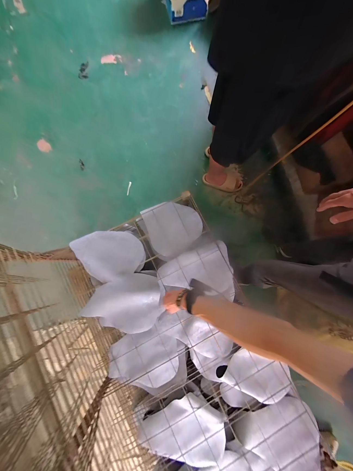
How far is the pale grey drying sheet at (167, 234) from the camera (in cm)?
72.4
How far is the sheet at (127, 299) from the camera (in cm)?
66.3
